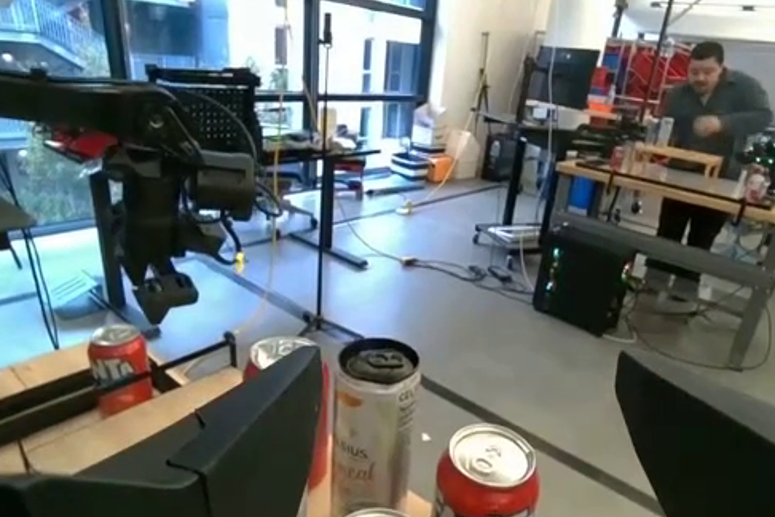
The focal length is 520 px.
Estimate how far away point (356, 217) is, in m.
4.379
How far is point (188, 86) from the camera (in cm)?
220.3
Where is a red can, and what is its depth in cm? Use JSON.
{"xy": [485, 489], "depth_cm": 29.7}
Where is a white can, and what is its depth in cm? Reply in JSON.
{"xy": [380, 361], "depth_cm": 34.4}
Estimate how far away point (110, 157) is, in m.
0.529
